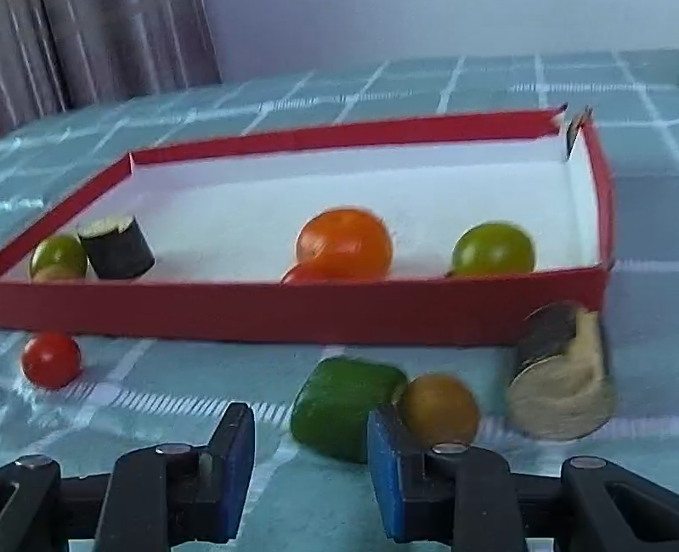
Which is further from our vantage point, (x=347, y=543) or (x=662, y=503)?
(x=347, y=543)

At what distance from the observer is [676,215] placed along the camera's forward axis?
305mm

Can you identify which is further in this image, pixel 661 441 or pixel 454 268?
pixel 454 268

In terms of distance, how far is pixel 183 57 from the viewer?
1474 millimetres

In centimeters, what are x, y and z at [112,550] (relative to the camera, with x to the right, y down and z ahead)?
(-2.6, 3.2, 6.5)

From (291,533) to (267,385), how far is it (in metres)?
0.078

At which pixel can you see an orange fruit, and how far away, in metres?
[342, 243], 0.277 metres

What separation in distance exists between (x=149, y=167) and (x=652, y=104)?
1.325 ft

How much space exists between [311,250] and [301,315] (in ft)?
0.126

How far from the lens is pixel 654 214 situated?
12.18 inches

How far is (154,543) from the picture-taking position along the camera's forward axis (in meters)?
0.068

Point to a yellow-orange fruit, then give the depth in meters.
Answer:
[439,408], 0.187 meters

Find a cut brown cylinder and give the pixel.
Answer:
(562, 380)

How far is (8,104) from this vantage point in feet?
3.376

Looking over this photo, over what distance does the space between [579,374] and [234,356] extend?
14.4 centimetres

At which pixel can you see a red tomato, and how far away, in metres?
(52, 357), 0.255 metres

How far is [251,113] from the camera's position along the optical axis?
0.629 metres

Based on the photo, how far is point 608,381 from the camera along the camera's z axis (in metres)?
0.179

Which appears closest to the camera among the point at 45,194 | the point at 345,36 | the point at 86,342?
the point at 86,342

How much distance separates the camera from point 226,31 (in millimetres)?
1449

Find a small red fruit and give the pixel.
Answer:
(307, 275)

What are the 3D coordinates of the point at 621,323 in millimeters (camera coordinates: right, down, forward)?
(113, 19, 238)
